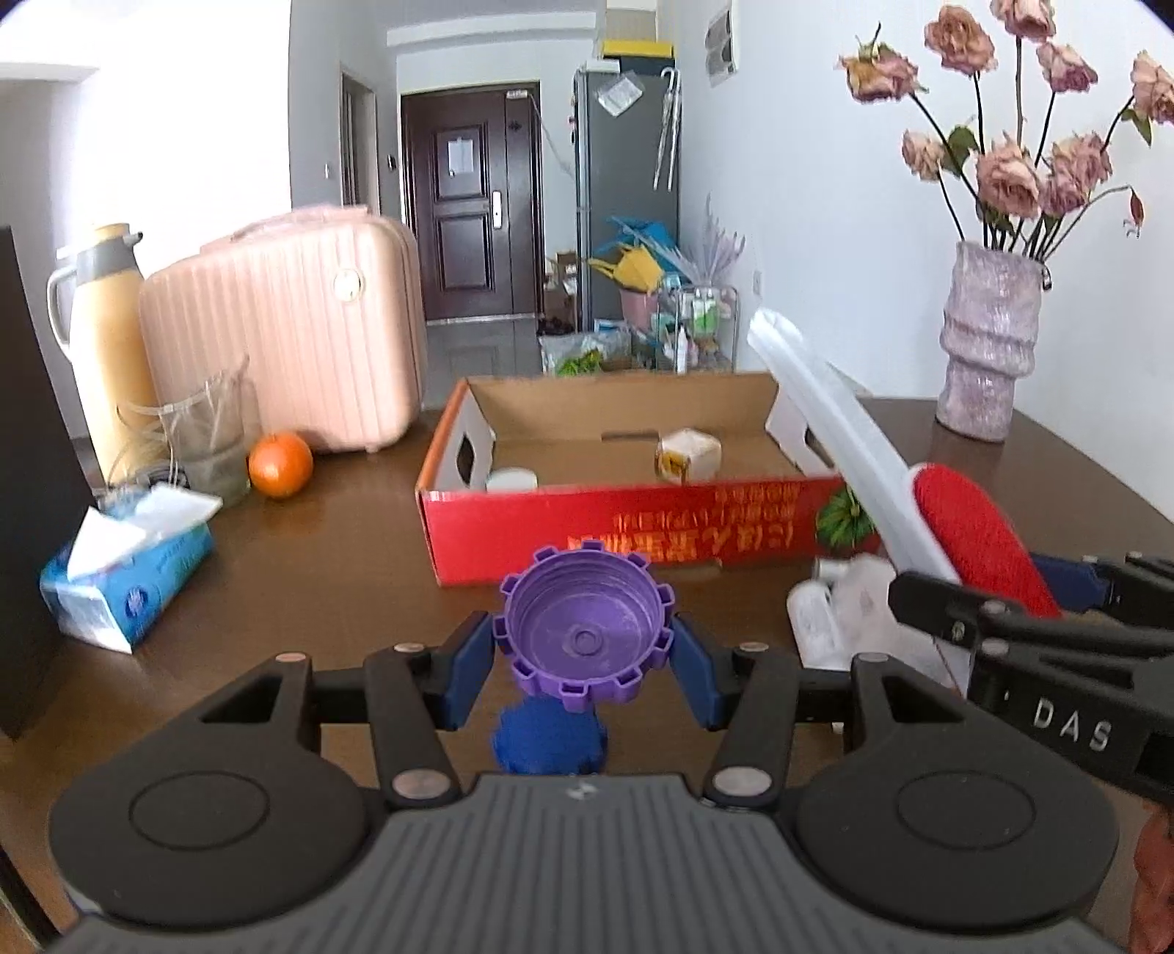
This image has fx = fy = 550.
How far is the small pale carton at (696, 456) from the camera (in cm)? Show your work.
Physical size ≈ 5.8 cm
Edge pixels: (655, 456), (721, 456)
Apparent size = 721 - 655 = 66 px
Depth = focal length * physical size / apparent size = 550 * 5.8 / 66 = 48.3 cm
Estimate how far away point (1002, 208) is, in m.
0.35
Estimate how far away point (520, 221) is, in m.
4.28
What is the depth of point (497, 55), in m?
3.46
